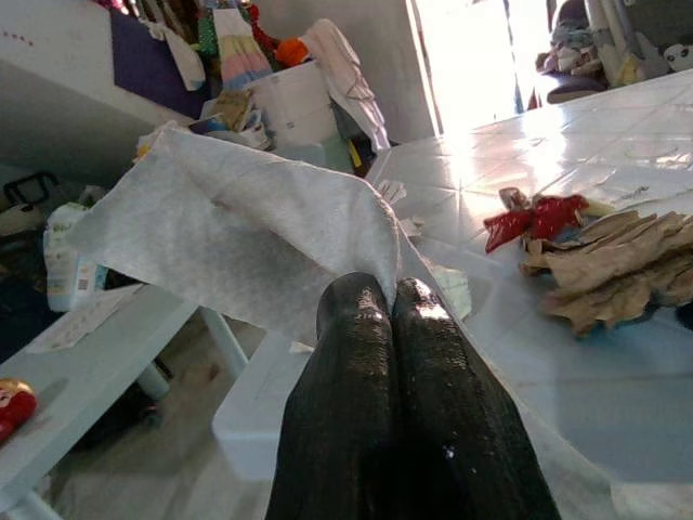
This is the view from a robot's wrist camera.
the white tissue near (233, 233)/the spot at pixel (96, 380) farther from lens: The spot at pixel (96, 380).
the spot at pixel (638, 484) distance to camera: 19.0 centimetres.
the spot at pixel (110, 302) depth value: 127.8 centimetres.
